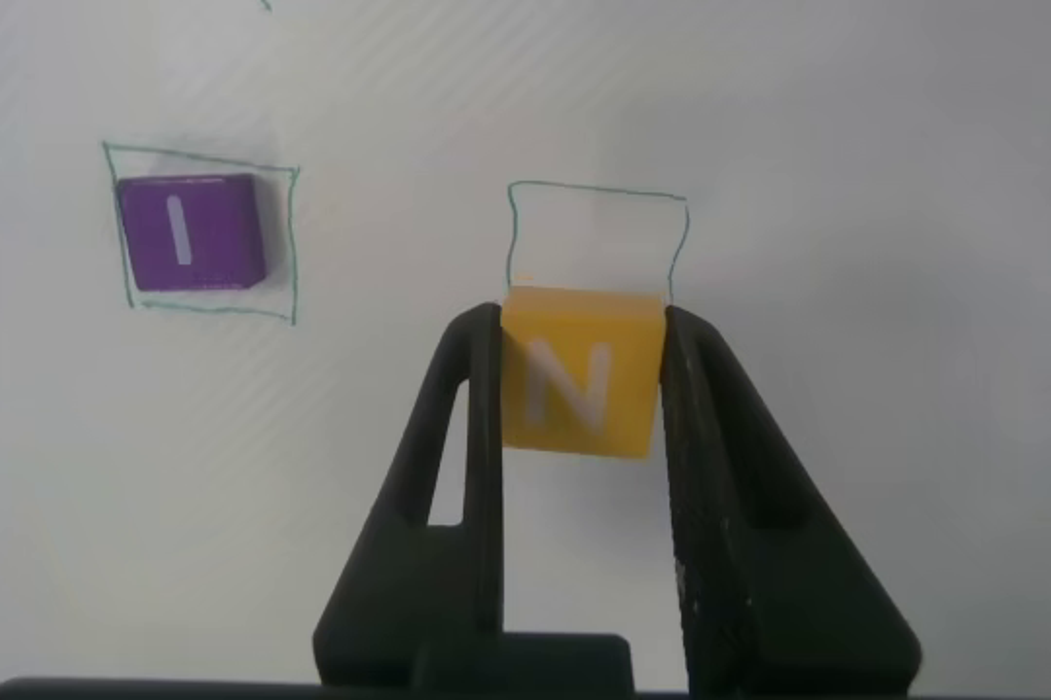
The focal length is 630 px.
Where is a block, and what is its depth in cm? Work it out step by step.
Position in the image: (582, 337)
Endpoints: (572, 452), (586, 291)
Apparent size = sqrt((586 - 572)^2 + (452 - 291)^2) = 162 px
True size ≈ 3.3 cm
Distance = focal length * true size / apparent size = 630 * 3.3 / 162 = 12.8 cm
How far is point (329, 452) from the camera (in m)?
0.198
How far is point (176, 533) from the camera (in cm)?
20.5
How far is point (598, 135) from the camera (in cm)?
17.1
